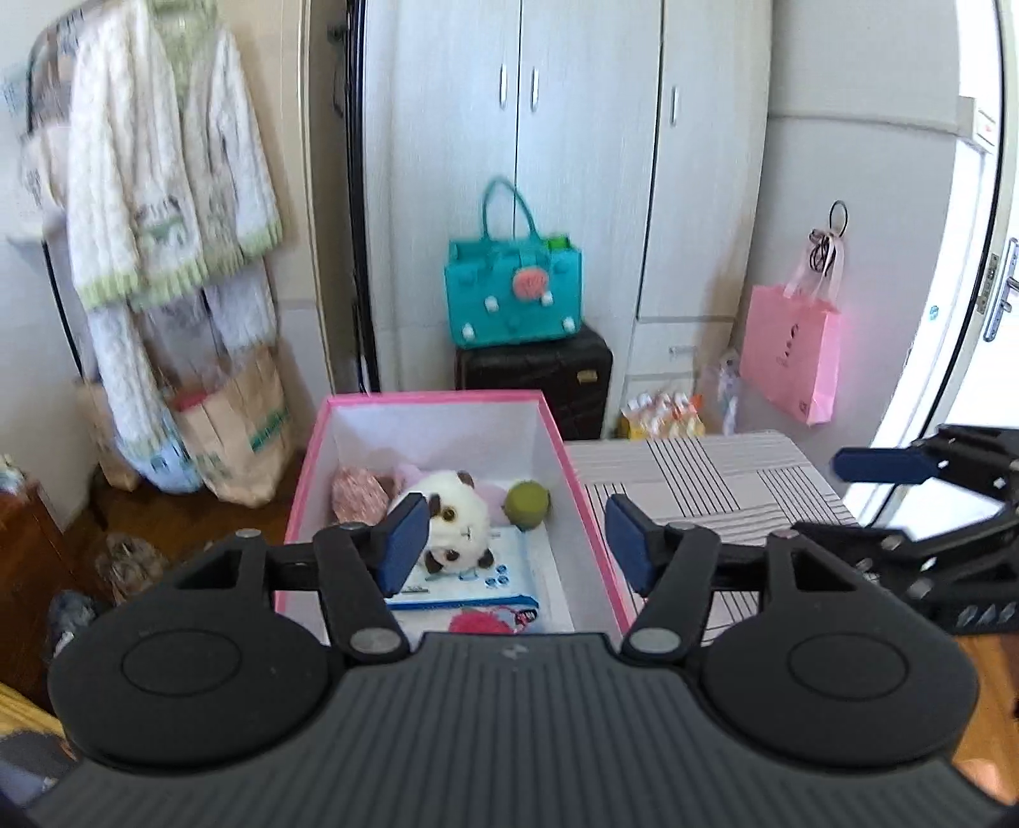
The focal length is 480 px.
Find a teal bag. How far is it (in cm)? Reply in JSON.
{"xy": [513, 293], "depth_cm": 99.8}
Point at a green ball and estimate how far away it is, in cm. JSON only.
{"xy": [527, 505], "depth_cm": 40.7}
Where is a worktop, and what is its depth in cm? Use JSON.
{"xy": [700, 478], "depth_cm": 51.4}
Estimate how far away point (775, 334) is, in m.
1.040
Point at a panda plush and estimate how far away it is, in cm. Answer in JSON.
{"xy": [455, 516], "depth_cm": 32.1}
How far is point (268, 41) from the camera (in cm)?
82.8
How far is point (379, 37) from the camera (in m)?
0.814
